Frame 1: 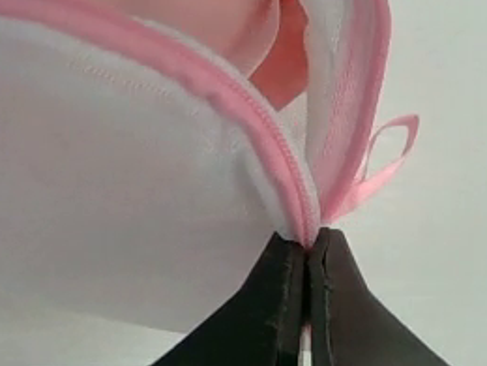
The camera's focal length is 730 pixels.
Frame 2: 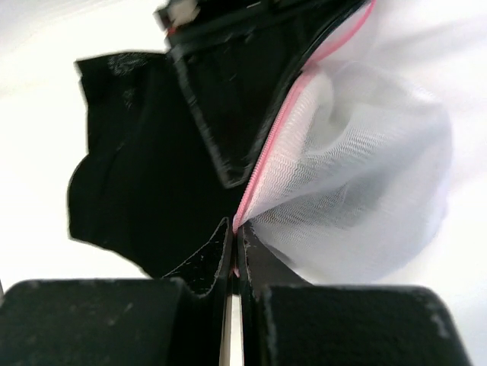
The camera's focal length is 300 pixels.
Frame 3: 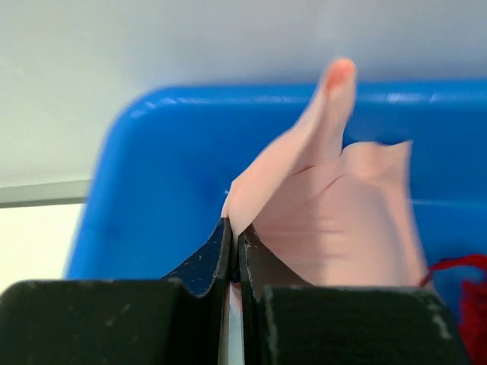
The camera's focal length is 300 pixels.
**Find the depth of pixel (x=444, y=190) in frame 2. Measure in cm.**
24.0

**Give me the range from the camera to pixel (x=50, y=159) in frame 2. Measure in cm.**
27.2

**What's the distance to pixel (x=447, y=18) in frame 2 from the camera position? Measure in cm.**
25.2

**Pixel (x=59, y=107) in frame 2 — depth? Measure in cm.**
27.4

